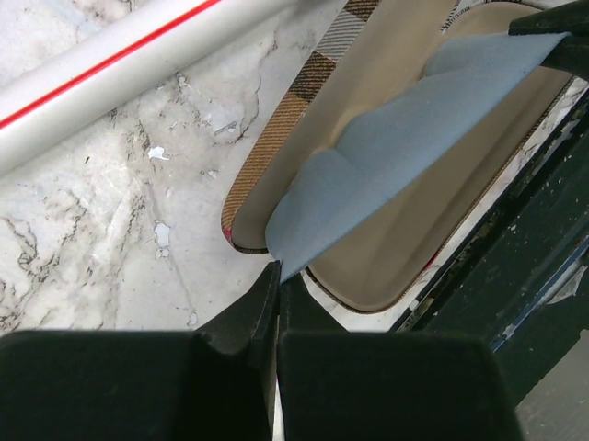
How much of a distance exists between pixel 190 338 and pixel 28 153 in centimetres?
14.9

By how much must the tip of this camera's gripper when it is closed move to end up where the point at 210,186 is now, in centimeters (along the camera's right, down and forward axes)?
(-3.7, -3.8, 3.2)

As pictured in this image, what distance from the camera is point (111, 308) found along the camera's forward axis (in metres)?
0.19

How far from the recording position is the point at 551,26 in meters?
0.11

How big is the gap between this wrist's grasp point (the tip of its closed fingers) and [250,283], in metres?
0.06

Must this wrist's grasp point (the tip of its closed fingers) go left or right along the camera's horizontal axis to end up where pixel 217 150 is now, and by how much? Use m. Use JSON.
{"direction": "left", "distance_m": 0.032}

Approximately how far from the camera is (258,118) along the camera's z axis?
0.573 feet

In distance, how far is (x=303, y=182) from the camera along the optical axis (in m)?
0.15

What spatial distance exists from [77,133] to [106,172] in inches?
0.80

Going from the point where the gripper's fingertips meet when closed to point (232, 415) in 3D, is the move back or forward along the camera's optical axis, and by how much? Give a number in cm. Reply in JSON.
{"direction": "back", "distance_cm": 9.3}

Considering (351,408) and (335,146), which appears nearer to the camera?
(351,408)

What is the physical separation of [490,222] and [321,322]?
0.18 meters

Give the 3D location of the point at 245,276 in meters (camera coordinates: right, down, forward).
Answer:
(-0.029, 0.029, 0.203)

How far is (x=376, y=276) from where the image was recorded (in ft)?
0.58

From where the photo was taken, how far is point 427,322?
9.62 inches

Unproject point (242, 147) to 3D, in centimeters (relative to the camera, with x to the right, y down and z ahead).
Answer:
(-2.7, -3.8, 17.8)

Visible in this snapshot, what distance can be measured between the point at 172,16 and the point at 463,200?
0.14 metres

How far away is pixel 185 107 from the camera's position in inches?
6.56

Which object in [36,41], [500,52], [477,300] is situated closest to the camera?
[500,52]

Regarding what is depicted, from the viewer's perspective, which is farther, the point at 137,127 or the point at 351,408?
the point at 137,127

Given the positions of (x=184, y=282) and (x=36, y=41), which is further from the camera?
(x=184, y=282)

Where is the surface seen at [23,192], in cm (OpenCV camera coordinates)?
(-12.7, -1.5, 16.5)

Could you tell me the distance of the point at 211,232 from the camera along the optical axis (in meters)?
0.19

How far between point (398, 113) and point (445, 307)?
6.08 inches

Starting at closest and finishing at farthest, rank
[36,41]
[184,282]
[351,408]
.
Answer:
[351,408] < [36,41] < [184,282]

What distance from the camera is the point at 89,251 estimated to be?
0.18 m

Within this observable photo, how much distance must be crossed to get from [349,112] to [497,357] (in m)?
0.22
